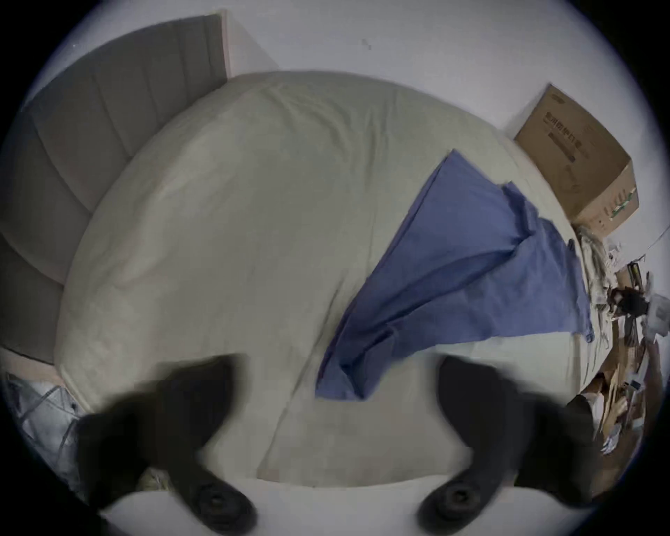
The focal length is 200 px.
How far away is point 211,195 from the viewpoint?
0.19 metres

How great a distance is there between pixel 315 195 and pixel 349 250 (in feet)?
0.25

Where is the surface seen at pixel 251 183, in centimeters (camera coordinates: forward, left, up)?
(20.4, 9.8, 10.0)

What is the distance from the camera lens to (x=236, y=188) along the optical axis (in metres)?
0.20

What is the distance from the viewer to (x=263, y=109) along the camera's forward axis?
0.29 metres

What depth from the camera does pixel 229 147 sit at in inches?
9.10

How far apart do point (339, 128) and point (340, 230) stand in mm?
211

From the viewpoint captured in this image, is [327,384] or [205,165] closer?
[327,384]

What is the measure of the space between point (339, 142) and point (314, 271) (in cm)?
21.0

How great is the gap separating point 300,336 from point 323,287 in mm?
45

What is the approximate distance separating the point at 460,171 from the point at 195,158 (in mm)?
434

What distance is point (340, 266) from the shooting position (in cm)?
17.5

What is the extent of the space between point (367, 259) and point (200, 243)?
0.543ft

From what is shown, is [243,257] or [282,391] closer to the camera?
[282,391]

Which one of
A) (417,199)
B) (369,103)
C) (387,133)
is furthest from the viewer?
(369,103)

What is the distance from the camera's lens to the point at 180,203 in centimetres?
18.4

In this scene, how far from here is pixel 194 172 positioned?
0.21 m

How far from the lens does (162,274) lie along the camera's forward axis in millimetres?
158

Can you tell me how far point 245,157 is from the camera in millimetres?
223

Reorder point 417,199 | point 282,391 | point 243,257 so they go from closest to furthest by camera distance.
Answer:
point 282,391 → point 243,257 → point 417,199

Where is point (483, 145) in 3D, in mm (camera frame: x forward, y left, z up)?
(381, -414, 345)

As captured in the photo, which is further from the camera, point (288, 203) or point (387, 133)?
point (387, 133)

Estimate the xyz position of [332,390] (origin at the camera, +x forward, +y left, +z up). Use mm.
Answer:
(134, 2, -93)
